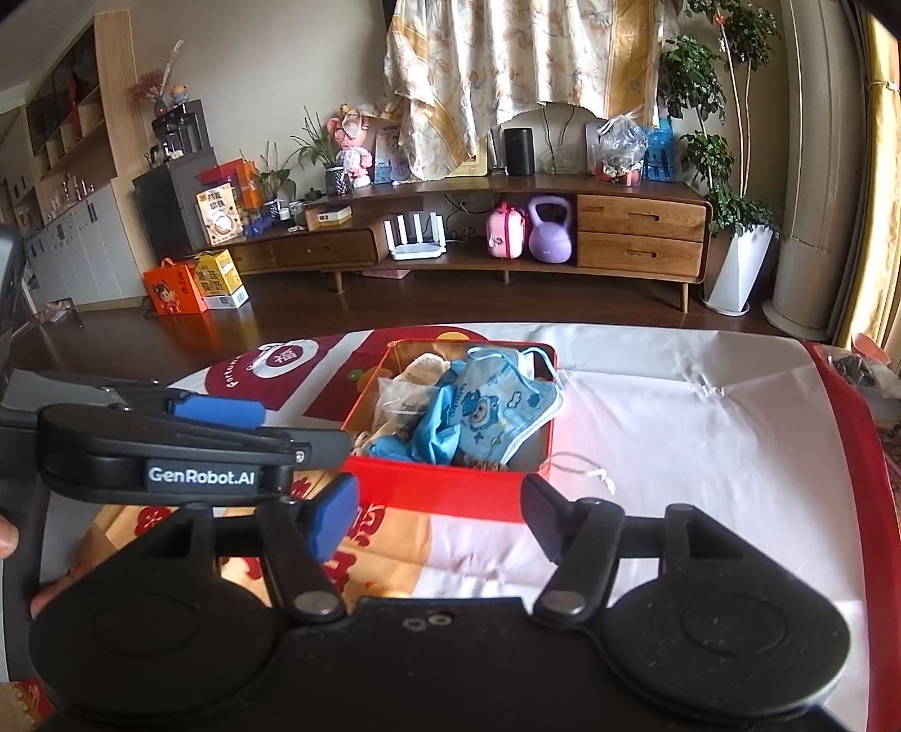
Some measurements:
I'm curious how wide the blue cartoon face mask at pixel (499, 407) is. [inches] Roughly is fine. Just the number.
4
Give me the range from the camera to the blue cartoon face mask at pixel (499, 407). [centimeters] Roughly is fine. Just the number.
34
